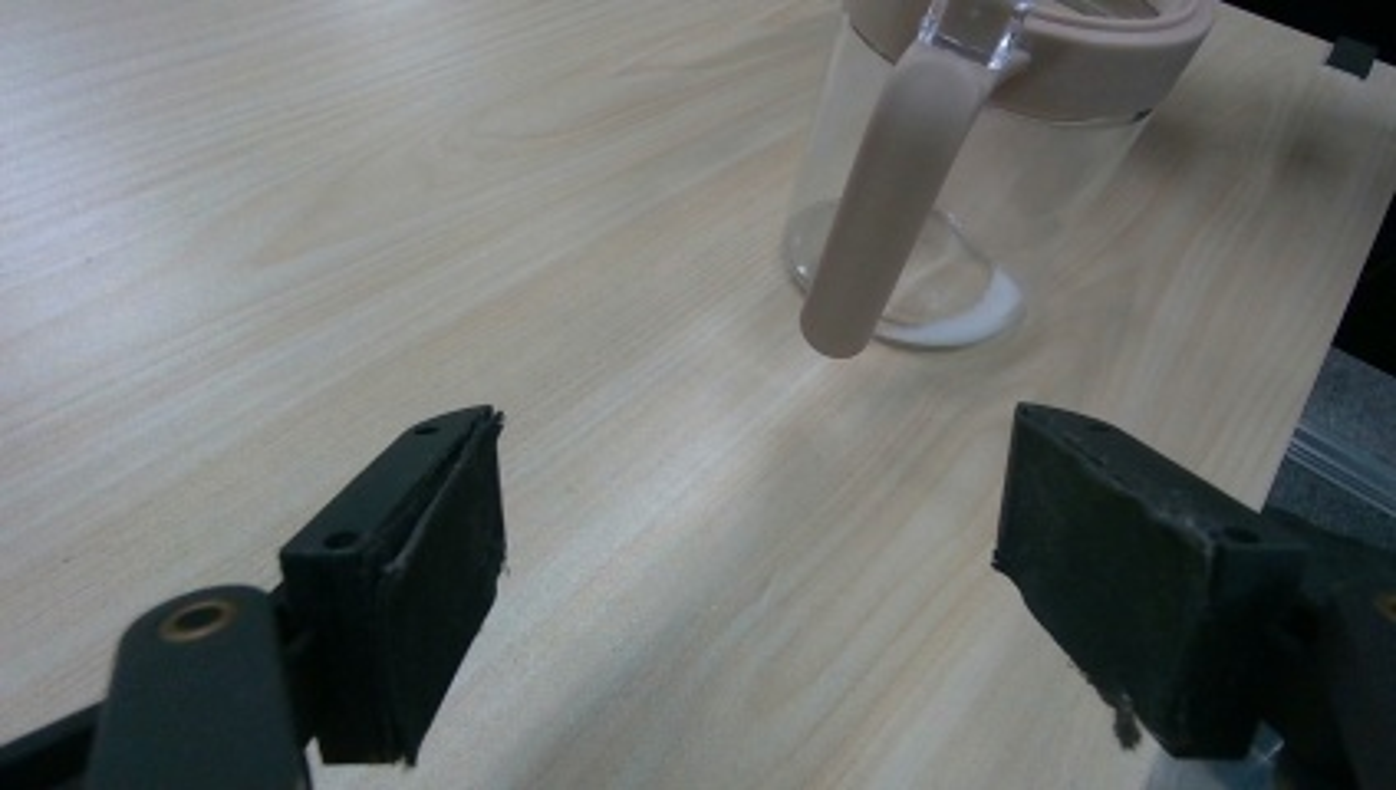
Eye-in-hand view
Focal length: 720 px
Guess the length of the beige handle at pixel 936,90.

About 2.7 inches

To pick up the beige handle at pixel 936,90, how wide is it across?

About 0.7 inches

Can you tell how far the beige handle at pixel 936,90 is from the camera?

About 5.1 inches

